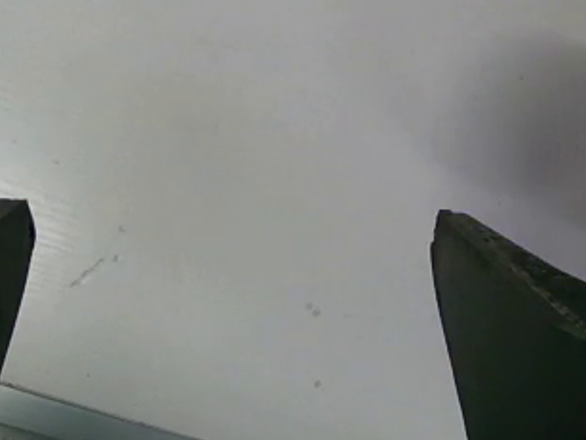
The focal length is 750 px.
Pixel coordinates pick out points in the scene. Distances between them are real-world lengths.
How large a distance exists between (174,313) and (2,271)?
0.263 meters

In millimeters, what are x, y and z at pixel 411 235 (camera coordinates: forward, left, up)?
(459, -71, -8)

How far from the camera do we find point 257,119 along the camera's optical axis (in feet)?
1.399

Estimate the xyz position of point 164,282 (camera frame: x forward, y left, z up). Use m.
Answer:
(0.396, 0.068, -0.032)

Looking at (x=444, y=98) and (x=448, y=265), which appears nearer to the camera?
(x=448, y=265)

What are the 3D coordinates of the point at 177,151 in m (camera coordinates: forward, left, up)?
(0.406, 0.063, 0.038)

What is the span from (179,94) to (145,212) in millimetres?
69

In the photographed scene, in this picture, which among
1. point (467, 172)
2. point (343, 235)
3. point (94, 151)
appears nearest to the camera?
point (94, 151)

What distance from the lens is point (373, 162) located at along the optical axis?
1.490 ft

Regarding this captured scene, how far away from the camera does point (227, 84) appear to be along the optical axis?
0.421 m

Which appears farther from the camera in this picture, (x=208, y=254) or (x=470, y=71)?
(x=470, y=71)

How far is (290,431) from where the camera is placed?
0.417 metres

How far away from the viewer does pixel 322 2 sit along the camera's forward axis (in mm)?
453

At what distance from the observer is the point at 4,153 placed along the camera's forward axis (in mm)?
369

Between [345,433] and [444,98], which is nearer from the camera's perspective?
[345,433]

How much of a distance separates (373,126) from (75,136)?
0.180 m

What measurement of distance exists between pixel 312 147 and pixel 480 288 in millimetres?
323

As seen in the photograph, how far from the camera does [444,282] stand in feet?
0.466

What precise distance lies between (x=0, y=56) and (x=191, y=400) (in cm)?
20.3

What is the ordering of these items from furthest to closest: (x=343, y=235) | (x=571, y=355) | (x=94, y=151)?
1. (x=343, y=235)
2. (x=94, y=151)
3. (x=571, y=355)

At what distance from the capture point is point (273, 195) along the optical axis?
42.5 cm

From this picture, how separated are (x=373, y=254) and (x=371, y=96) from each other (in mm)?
97

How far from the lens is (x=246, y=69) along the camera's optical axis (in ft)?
1.402
